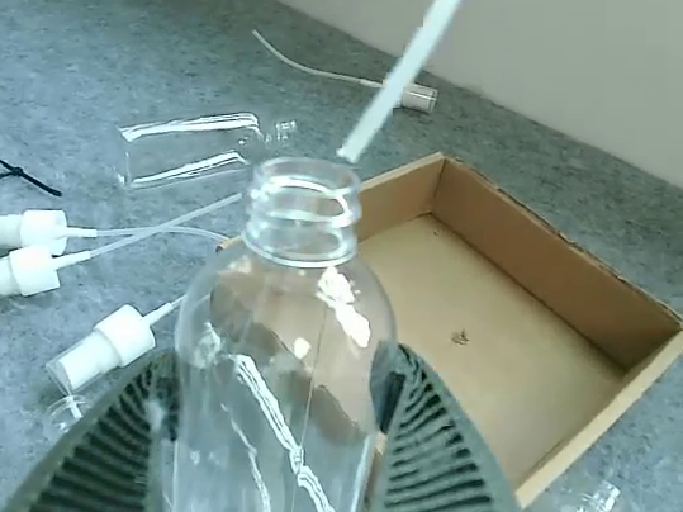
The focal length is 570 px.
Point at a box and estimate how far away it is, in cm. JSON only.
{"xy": [484, 314], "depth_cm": 29.9}
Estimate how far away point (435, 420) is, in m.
0.096
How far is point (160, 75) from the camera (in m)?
0.423
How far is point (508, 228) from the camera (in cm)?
30.7
